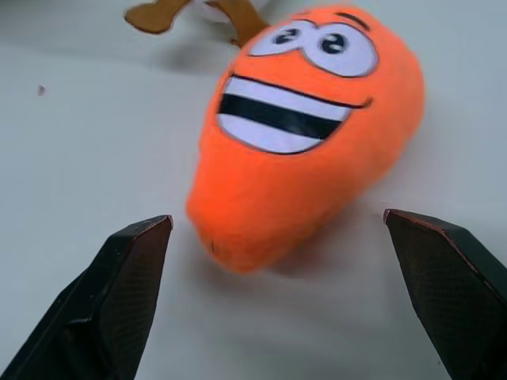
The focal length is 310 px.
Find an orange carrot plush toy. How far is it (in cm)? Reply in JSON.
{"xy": [318, 104], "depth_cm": 9.5}
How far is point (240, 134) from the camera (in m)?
0.10
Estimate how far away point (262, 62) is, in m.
0.11
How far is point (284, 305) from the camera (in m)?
0.09
